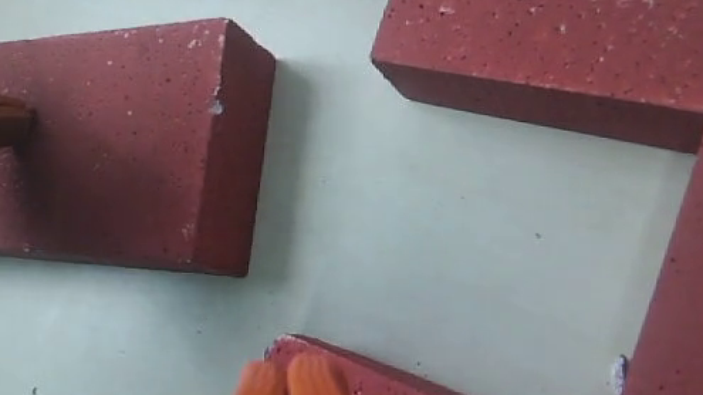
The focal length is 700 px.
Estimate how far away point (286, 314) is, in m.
0.339
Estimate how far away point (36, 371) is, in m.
0.408
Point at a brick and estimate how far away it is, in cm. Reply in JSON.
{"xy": [135, 174], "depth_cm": 32.8}
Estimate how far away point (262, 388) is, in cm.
10.2
